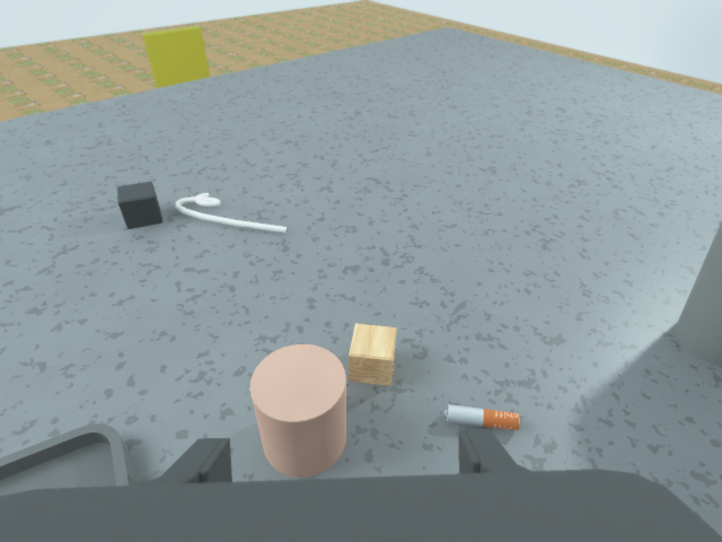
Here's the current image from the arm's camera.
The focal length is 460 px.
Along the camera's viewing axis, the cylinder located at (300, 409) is 8.9 in out.
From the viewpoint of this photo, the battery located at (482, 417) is 10.8 in away.
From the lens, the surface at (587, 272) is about 15.7 in away.
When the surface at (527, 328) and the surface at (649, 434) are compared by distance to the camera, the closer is the surface at (649, 434).
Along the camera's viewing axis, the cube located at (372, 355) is 11.3 in out.
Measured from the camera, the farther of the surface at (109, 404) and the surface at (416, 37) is the surface at (416, 37).
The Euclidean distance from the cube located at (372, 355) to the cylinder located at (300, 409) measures 2.9 in.
